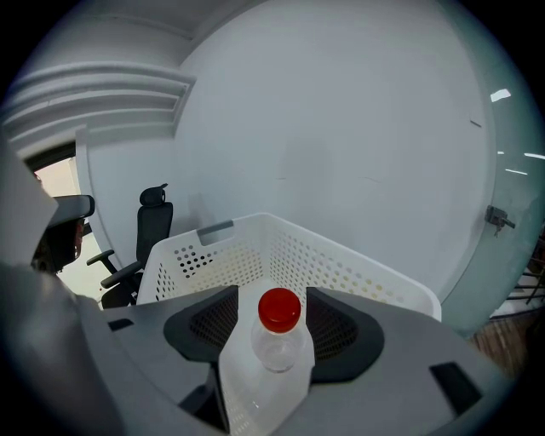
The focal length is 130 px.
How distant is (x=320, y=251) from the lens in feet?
0.701

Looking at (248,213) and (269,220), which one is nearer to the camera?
(269,220)

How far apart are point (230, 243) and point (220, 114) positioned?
944mm

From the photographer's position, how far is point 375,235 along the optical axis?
1.779ft

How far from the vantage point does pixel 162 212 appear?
2.490 ft

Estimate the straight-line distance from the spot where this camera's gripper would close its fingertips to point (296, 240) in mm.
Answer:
159

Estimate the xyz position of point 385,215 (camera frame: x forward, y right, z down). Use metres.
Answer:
(0.491, 0.533, -0.035)

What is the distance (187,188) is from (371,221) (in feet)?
5.122

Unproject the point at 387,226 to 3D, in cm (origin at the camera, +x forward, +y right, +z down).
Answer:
(49.9, 55.9, 1.7)

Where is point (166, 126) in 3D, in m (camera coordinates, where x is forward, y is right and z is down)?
(0.952, -1.123, -1.036)

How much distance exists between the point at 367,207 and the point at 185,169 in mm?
1528

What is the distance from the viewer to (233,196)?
3.000ft

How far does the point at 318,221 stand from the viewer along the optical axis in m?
0.672

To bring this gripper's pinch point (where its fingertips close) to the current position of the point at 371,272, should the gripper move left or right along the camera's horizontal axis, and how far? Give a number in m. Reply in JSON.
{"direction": "right", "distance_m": 0.146}

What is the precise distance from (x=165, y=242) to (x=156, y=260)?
40mm

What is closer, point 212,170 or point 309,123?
point 309,123

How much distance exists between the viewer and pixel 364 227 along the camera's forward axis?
56.1 cm

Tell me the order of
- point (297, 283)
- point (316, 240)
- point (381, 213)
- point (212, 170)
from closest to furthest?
point (316, 240), point (297, 283), point (381, 213), point (212, 170)

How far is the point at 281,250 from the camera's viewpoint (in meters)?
0.299

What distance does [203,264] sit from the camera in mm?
263

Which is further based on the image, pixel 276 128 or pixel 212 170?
pixel 212 170

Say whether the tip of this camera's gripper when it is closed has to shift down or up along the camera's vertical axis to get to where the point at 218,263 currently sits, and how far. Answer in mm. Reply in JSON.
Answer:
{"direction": "down", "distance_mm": 40}

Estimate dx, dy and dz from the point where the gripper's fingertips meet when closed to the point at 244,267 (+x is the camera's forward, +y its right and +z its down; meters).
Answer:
(0.218, -0.063, 0.063)

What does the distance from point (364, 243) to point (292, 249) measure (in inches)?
21.21

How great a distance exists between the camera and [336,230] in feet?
2.086

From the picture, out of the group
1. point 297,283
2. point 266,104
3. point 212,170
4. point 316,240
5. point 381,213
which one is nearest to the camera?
point 316,240

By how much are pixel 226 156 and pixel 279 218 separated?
2.552 ft
